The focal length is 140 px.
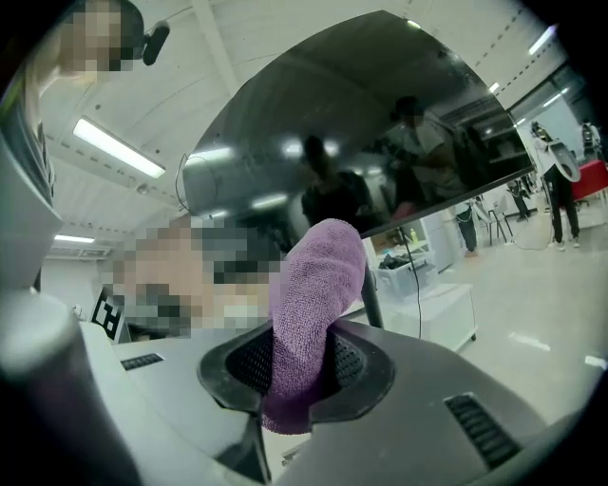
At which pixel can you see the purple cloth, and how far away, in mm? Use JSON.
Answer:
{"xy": [308, 313], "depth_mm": 79}

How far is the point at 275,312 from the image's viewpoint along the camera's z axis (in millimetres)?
85

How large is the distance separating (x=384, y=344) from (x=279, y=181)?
0.392 meters

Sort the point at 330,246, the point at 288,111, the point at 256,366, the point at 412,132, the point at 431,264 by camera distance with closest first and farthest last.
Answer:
the point at 256,366, the point at 330,246, the point at 412,132, the point at 288,111, the point at 431,264

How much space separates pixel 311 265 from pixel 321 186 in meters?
0.274

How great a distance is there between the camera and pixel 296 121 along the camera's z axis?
0.319 m

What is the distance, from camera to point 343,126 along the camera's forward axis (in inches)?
10.68

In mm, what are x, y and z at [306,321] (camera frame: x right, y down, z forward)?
(3, 45, 77)

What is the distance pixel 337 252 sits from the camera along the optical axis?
0.337 feet

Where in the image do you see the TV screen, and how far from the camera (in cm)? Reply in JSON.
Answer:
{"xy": [379, 132], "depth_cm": 23.9}

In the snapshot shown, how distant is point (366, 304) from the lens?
419mm

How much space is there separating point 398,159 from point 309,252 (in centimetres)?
29.3

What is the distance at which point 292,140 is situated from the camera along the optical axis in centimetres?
33.5

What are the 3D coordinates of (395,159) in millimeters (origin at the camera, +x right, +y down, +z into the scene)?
(193, -170, 237)

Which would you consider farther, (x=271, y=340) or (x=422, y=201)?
(x=422, y=201)

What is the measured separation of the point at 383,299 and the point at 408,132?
4.212 feet

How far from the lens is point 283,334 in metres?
0.076

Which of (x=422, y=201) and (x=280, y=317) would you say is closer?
(x=280, y=317)

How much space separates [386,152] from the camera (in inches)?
9.55
